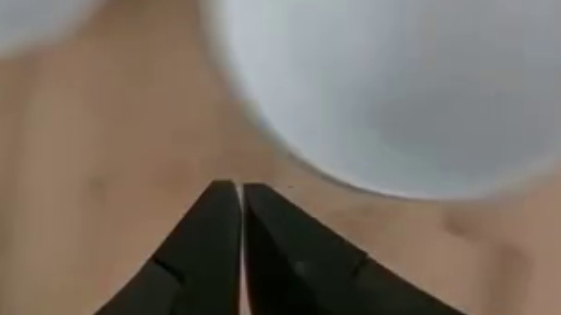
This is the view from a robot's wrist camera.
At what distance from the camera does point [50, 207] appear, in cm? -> 31.3
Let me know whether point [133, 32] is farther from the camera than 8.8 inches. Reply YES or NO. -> YES
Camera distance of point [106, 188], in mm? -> 312
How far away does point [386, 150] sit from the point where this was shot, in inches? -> 8.8
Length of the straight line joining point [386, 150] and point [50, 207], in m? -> 0.186
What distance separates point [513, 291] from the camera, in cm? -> 32.4
